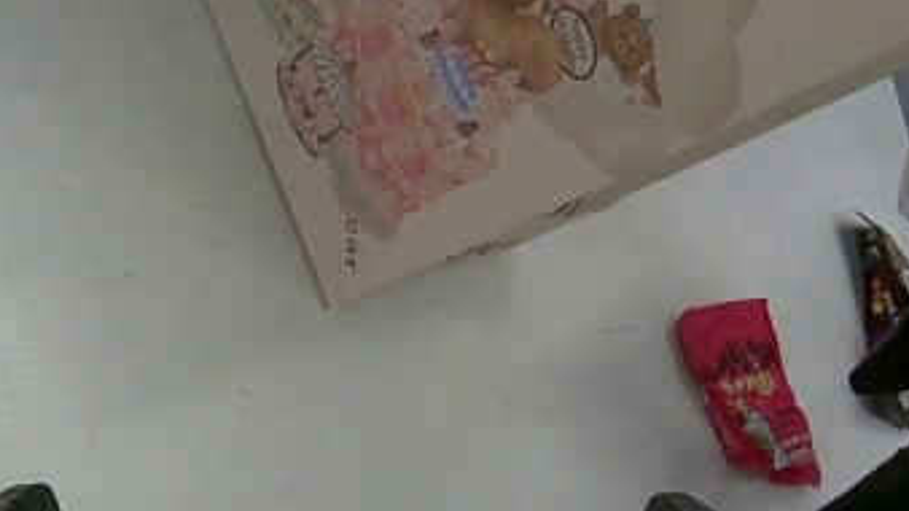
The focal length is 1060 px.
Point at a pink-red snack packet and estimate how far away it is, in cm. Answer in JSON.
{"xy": [730, 342], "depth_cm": 53.9}
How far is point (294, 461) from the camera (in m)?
0.38
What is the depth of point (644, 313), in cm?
50.8
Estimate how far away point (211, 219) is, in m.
0.38
